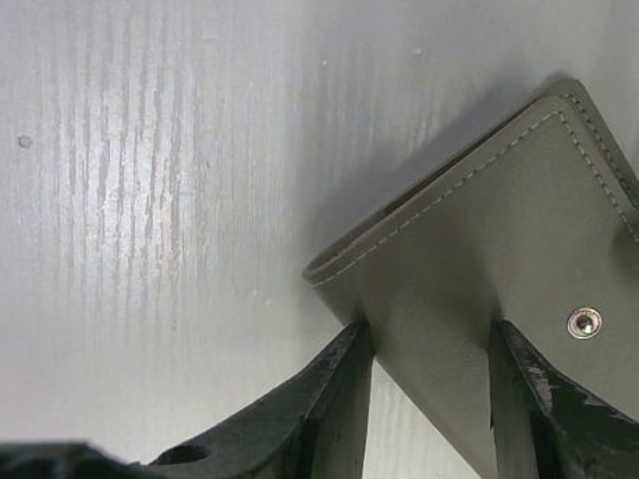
1. Tell me the distance from the viewpoint to the spot at 132,394.
159 millimeters or so.
2. Can you tell how far the spot at 78,394 is from the camera?
158 millimeters.
3. Give me the range from the camera to the spot at 416,442.
The camera is 165 millimeters from the spot at 416,442.
